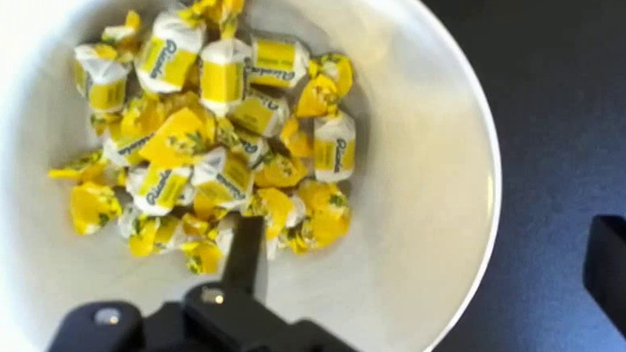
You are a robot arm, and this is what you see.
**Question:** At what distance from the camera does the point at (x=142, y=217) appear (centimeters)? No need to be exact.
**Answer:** 21 cm

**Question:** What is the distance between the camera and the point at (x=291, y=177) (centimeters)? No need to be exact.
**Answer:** 22 cm

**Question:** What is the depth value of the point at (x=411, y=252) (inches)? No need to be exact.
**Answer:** 8 in

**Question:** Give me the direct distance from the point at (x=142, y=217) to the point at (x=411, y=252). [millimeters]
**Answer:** 95 mm

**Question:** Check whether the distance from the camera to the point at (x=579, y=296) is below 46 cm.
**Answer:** yes

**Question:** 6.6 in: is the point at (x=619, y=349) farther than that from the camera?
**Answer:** yes

